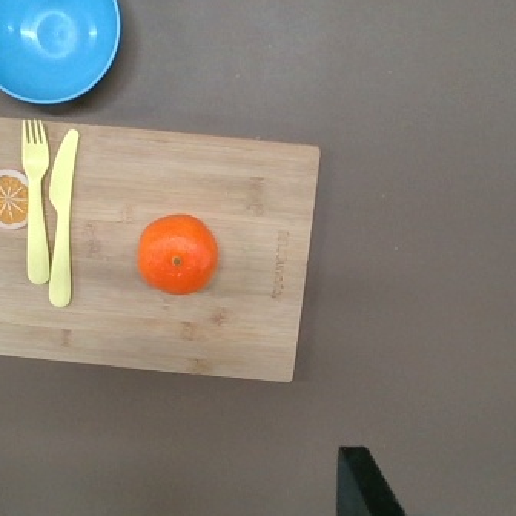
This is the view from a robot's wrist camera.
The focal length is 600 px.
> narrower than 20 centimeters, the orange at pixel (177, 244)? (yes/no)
Yes.
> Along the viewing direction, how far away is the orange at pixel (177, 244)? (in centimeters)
From the lens, the orange at pixel (177, 244) is about 52.2 centimeters away.
